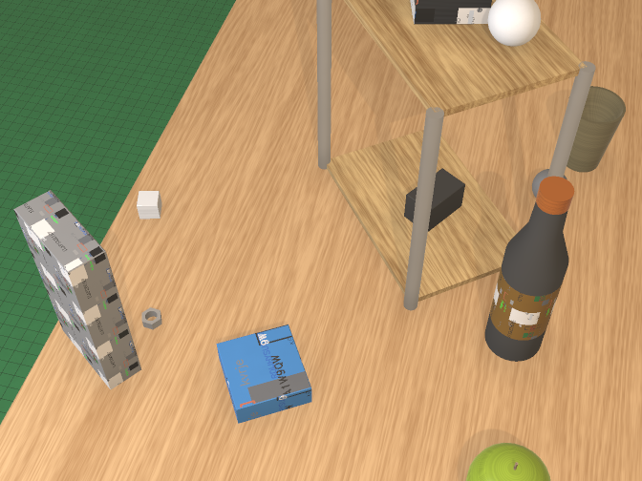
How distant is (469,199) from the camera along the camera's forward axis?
104.4 centimetres

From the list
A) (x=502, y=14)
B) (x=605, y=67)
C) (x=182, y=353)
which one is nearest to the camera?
(x=502, y=14)

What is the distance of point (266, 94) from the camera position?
117.6 centimetres

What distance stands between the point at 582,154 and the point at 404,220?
237 mm

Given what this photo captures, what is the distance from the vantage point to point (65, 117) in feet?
7.362

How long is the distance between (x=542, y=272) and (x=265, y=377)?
28.6 centimetres

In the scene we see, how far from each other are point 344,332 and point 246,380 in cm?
12.5

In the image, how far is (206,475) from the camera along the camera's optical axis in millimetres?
831

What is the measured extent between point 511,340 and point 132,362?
38.0cm

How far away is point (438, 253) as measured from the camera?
991 mm

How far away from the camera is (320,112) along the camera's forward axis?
101.7 cm

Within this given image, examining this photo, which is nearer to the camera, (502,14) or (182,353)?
(502,14)

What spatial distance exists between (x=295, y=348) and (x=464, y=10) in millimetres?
366

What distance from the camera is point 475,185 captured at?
1.059 meters

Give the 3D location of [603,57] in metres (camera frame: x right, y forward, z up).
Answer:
(0.399, 1.228, 0.259)

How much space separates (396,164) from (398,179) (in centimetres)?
2.6

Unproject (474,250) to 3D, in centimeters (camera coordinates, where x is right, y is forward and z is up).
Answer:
(17.4, 99.4, -1.1)

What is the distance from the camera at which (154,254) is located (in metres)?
1.002

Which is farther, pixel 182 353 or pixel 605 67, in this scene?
pixel 605 67

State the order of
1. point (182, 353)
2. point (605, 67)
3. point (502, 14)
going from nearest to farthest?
point (502, 14) < point (182, 353) < point (605, 67)

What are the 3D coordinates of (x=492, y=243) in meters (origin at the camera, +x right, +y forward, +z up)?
(0.196, 1.000, -0.004)

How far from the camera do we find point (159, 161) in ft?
3.596
